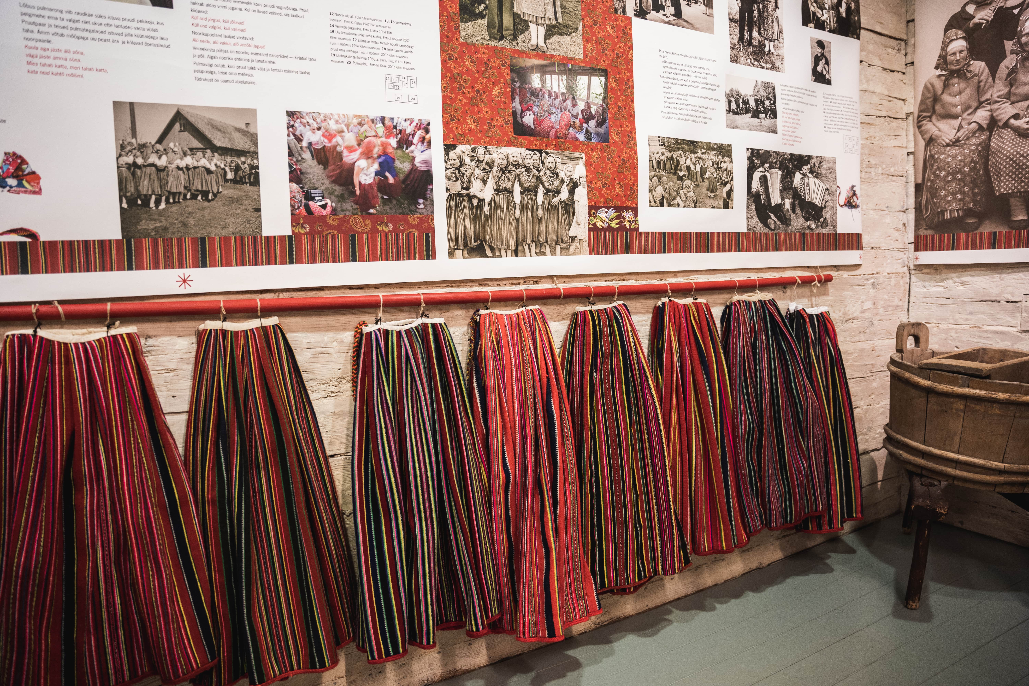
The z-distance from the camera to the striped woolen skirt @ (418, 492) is 177 centimetres.
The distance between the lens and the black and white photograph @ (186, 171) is 167 centimetres.
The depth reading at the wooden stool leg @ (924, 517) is 221 centimetres.
